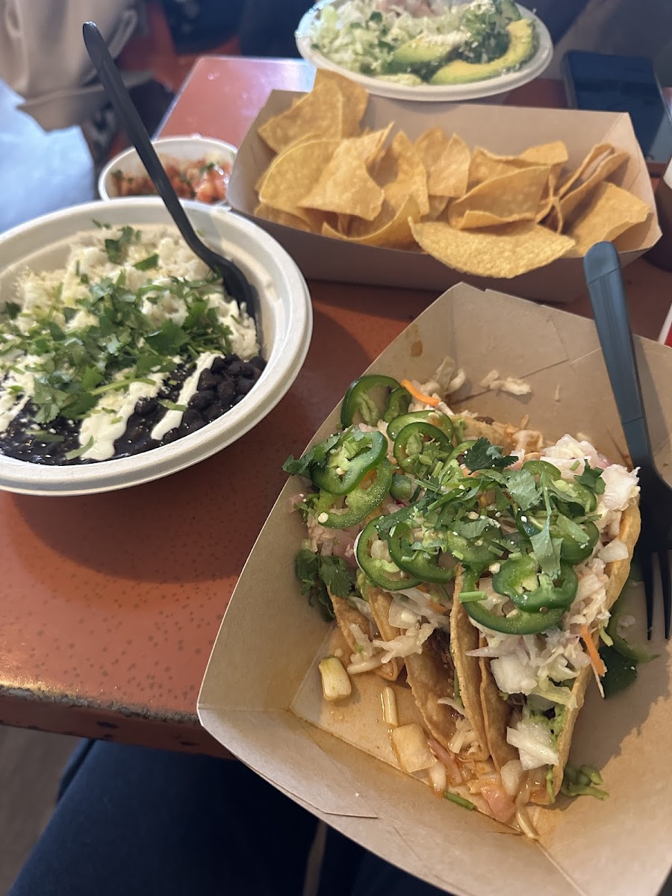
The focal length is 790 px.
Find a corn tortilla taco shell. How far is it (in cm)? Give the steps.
Position in the image: (579, 684)
Opposite edges: (499, 767), (639, 509)
Size in the image = √((639 − 499)² + (767 − 509)²) = 294 px
Actual size ≈ 10.4 cm
Depth = focal length × actual size / size in the image = 790 × 10.4 / 294 = 27.9 cm
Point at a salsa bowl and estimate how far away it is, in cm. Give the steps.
Position in the image: (176, 166)
Opposite edges: (98, 178), (234, 160)
Size in the image = √((234 − 98)² + (178 − 160)²) = 137 px
Actual size ≈ 8.5 cm
Depth = focal length × actual size / size in the image = 790 × 8.5 / 137 = 49.0 cm
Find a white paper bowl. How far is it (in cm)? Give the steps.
Position in the image: (164, 151)
Opposite edges: (98, 179), (230, 143)
Size in the image = √((230 − 98)² + (179 − 143)²) = 137 px
Actual size ≈ 8.5 cm
Depth = focal length × actual size / size in the image = 790 × 8.5 / 137 = 49.0 cm
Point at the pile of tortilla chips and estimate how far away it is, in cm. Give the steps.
Position in the image: (435, 190)
Opposite edges: (274, 157), (645, 219)
Size in the image = √((645 − 274)² + (219 − 157)²) = 376 px
Actual size ≈ 19.7 cm
Depth = focal length × actual size / size in the image = 790 × 19.7 / 376 = 41.4 cm
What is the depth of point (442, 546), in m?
0.279
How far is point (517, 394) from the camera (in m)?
0.353
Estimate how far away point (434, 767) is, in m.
0.281
